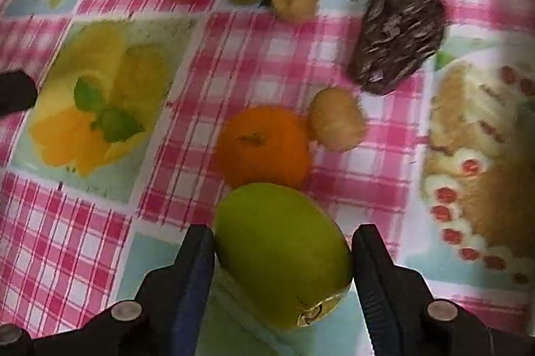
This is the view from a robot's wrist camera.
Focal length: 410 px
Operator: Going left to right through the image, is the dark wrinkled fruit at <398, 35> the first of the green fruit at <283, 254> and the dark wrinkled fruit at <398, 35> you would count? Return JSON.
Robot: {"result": "no"}
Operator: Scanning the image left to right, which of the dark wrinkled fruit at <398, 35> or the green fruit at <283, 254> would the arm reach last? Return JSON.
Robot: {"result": "the dark wrinkled fruit"}
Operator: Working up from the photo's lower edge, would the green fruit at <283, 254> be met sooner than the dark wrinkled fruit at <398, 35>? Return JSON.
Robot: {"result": "yes"}
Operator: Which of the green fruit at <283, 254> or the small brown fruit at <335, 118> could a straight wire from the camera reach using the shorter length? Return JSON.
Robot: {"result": "the green fruit"}
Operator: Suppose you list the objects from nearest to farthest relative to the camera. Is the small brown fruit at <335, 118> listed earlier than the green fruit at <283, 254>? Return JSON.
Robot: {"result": "no"}
